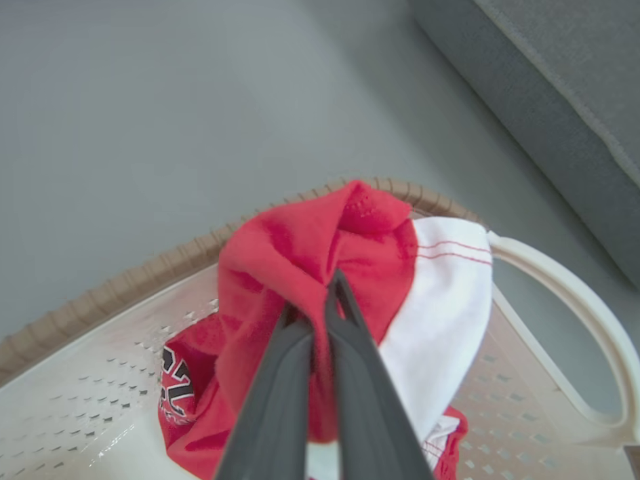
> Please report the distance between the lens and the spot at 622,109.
25 cm
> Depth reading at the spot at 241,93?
39 cm
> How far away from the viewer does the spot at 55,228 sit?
29 cm
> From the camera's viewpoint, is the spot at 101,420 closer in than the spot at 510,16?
Yes
